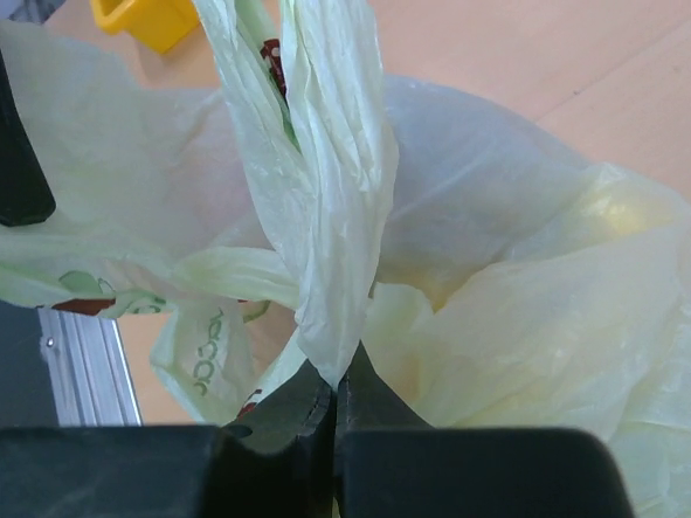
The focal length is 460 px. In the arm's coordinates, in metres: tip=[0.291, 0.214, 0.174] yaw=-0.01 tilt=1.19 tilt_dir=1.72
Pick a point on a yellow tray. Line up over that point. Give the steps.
Yellow tray: pixel (159, 23)
Going straight down, the gripper lands at: (428, 373)
Offset right in the picture ≈ -0.233 m
Offset up in the picture ≈ 0.328 m
Picture right, in the arm's axes = (cos(yaw), sin(yaw)) = (cos(-0.01), sin(-0.01)) = (1.000, -0.010)
Picture up, in the arm's axes = (-sin(yaw), cos(yaw)) = (0.010, 1.000)
Move = offset right × picture right + offset up × picture up = -0.233 × (1.000, -0.010) + 0.328 × (0.010, 1.000) = (-0.230, 0.330) m
Target = tip + move = (0.291, 0.214) + (-0.230, 0.330) = (0.061, 0.544) m
Length of the move = √((-0.230)² + 0.330²) = 0.402 m
Lined up before moving (within 0.02 m)? 0.402 ≥ 0.02, so no
